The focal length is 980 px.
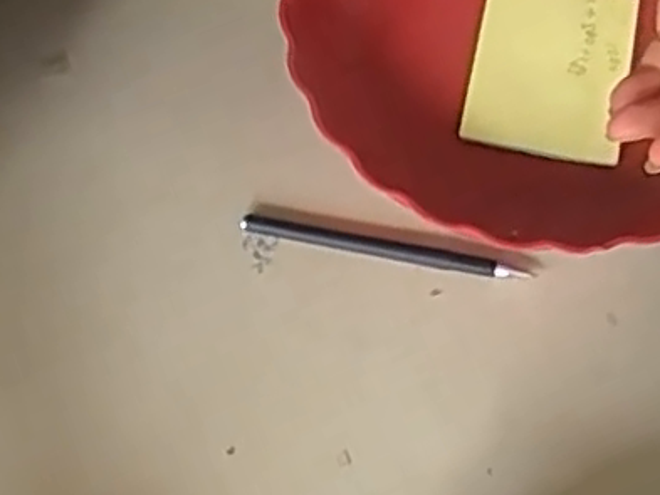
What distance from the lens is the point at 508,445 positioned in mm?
429

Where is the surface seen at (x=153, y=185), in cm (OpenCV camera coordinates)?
(-8.6, -3.0, 47.8)

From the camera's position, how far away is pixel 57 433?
439 millimetres

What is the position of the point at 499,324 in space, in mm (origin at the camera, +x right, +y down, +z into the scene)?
(78, 36, 452)

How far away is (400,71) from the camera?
1.609 feet

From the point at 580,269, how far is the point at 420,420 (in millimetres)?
103

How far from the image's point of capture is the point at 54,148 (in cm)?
48.7

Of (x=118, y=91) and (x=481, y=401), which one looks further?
(x=118, y=91)

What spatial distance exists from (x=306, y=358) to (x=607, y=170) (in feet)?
0.56

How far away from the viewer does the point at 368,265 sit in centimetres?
46.2

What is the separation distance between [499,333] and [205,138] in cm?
17.1

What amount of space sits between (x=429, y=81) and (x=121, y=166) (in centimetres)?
15.9

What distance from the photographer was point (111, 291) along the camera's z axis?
45.9 centimetres

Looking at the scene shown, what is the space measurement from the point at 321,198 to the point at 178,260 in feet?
0.24

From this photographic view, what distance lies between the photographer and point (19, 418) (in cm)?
44.3

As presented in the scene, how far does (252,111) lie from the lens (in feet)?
1.60

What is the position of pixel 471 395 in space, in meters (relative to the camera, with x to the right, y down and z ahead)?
(0.063, 0.066, 0.438)

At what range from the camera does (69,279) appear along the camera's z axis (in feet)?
1.51

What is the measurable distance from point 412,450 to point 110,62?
249 millimetres

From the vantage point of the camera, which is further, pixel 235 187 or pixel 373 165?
pixel 235 187
